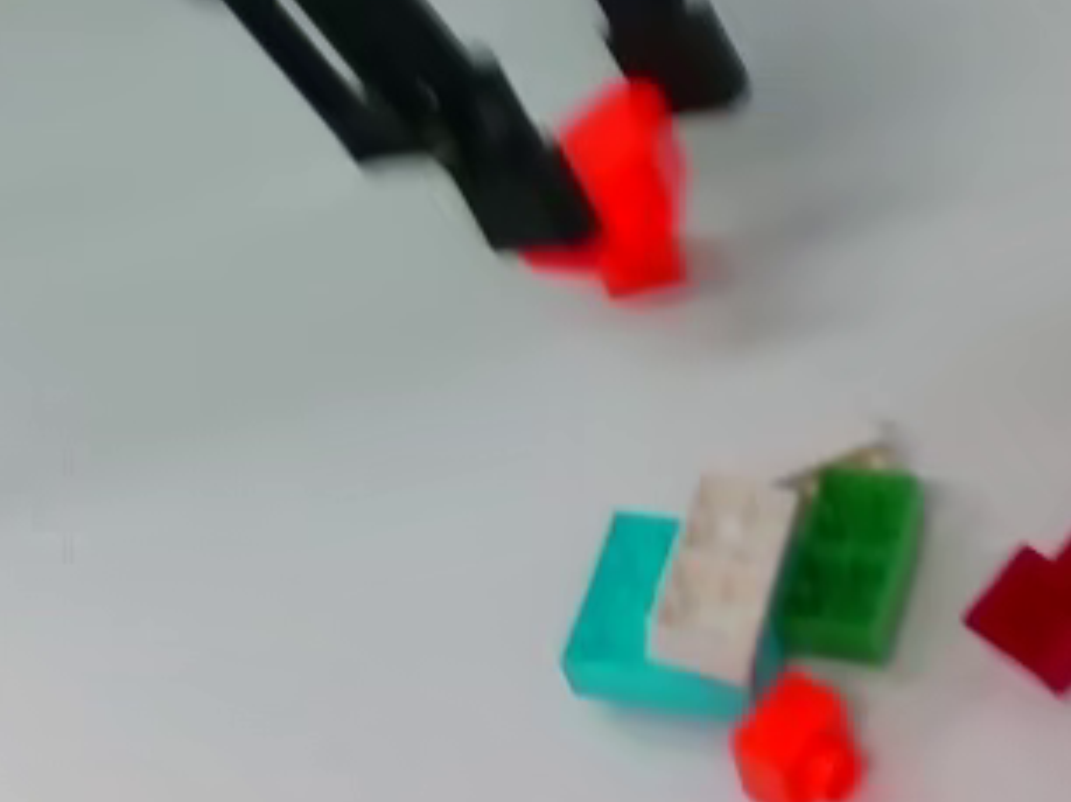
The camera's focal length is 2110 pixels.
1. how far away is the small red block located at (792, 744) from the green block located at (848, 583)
3.3 centimeters
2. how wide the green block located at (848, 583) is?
1.9 centimeters
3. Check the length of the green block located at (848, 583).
3.2 centimeters
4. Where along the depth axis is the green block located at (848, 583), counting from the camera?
33.5 centimeters
